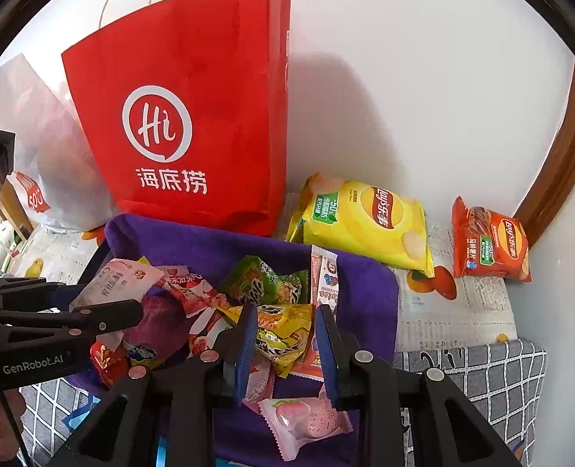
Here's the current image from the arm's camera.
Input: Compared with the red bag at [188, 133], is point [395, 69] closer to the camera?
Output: no
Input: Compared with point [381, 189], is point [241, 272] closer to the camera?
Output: yes
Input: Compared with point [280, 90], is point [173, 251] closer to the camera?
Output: no
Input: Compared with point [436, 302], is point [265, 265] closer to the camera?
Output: yes
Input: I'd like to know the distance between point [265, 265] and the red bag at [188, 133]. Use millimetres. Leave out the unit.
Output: 134
